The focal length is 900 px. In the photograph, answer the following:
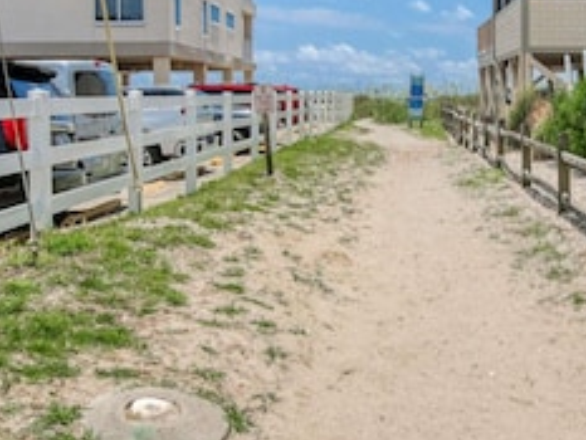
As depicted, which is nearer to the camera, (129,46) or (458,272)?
(458,272)

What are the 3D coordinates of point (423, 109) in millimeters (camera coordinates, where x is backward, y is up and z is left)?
(-41788, 5237, -6206)

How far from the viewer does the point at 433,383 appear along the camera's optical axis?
18.5 ft

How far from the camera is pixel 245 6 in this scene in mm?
44442

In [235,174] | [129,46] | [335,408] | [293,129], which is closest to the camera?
[335,408]

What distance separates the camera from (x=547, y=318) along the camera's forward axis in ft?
22.7

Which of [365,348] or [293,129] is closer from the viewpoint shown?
[365,348]

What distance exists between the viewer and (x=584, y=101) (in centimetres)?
1418

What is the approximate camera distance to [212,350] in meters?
5.74

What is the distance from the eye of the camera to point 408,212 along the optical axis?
12895 millimetres

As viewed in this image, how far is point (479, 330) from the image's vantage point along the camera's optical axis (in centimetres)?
674

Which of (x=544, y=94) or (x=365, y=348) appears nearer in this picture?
(x=365, y=348)

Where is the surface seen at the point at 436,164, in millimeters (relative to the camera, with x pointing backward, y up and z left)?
(-20833, 1299, -3387)

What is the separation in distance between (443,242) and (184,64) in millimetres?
26373

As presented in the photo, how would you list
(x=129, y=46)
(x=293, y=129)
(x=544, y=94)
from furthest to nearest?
(x=129, y=46) > (x=293, y=129) > (x=544, y=94)

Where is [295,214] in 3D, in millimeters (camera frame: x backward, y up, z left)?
(-11210, 72, -59)

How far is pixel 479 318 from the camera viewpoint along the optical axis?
709 centimetres

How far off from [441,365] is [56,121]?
6.64 meters

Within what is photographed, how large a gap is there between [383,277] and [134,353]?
3714 millimetres

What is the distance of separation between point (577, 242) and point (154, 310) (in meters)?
5.11

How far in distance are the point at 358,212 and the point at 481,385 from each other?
23.3 ft

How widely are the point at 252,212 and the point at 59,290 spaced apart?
171 inches

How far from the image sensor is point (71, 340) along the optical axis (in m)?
5.47
